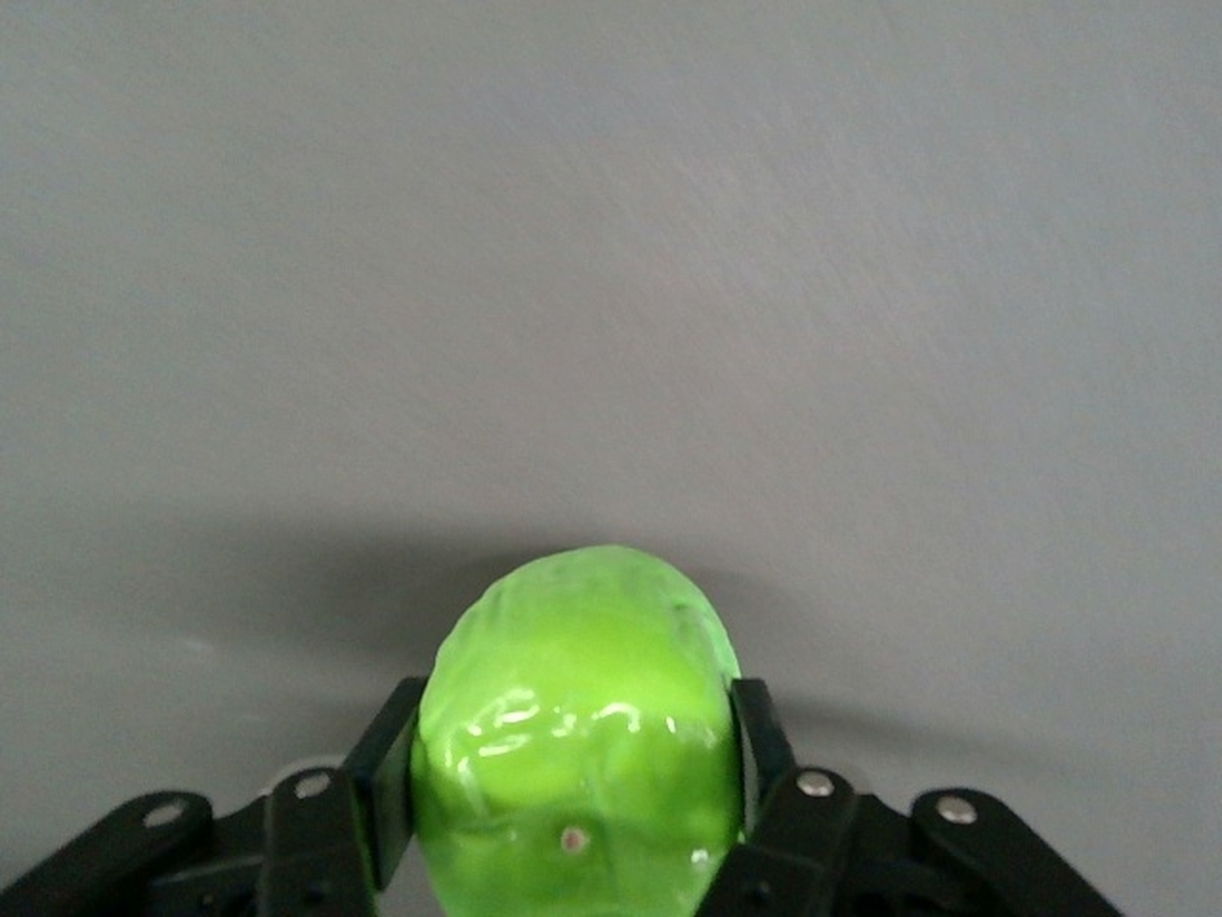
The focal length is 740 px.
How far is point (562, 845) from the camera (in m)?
0.120
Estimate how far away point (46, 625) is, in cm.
21.2
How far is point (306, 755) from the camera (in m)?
0.214
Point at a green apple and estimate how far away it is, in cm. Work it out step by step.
Position in the image: (579, 788)
Edges: (419, 731), (734, 731)
Span in the image = 734 − 419 = 315 px
Physical span ≈ 5.5 cm
Distance from the camera = focal length × physical span / span in the image = 740 × 5.5 / 315 = 12.9 cm
